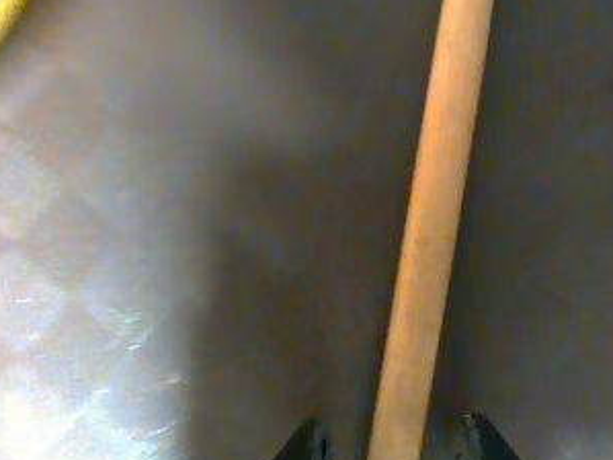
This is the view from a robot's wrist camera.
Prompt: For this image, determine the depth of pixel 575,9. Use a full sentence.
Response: The camera sees pixel 575,9 at a depth of 3.8 in.

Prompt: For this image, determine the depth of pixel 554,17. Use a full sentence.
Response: The camera sees pixel 554,17 at a depth of 3.8 in.

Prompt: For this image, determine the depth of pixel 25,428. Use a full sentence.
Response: The camera sees pixel 25,428 at a depth of 4.3 in.

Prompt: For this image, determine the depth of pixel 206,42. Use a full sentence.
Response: The camera sees pixel 206,42 at a depth of 4.1 in.

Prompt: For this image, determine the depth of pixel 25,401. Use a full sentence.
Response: The camera sees pixel 25,401 at a depth of 4.3 in.

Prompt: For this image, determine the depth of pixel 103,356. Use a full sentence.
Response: The camera sees pixel 103,356 at a depth of 4.2 in.

